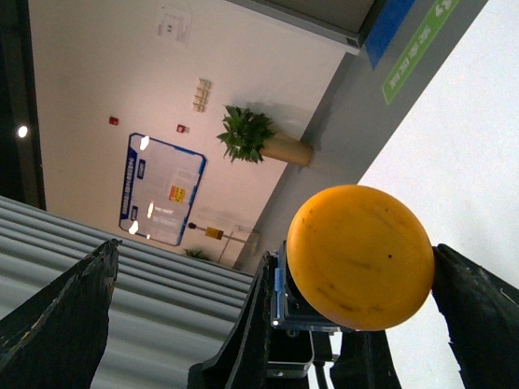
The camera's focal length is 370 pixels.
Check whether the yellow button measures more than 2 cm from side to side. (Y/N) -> Y.
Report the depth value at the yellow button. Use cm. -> 8.9 cm.
